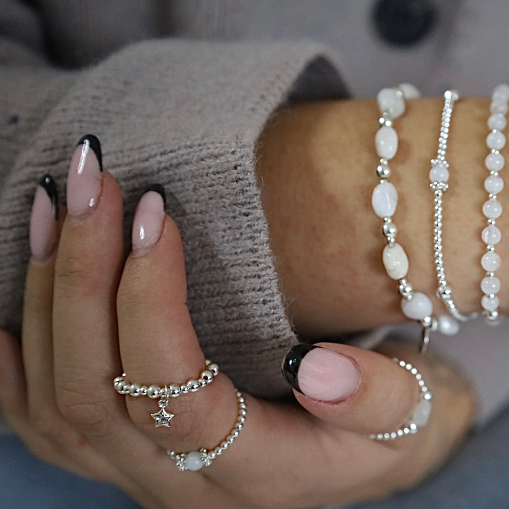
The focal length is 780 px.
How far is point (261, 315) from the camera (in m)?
0.18
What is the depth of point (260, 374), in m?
0.20
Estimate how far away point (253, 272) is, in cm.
18.1
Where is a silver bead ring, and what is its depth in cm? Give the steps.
Location: (165, 390)
Opposite edges: (118, 393), (217, 374)
Size in the image = √((217 − 118)² + (393 − 374)²) = 101 px
Physical size ≈ 2.3 cm
Distance from the camera = focal length × physical size / size in the image = 780 × 2.3 / 101 = 17.8 cm
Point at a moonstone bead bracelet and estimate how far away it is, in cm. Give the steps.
Location: (390, 205)
Opposite edges: (383, 89), (421, 349)
Size in the image = √((421 − 383)² + (349 − 89)²) = 263 px
Physical size ≈ 6.3 cm
Distance from the camera = focal length × physical size / size in the image = 780 × 6.3 / 263 = 18.7 cm
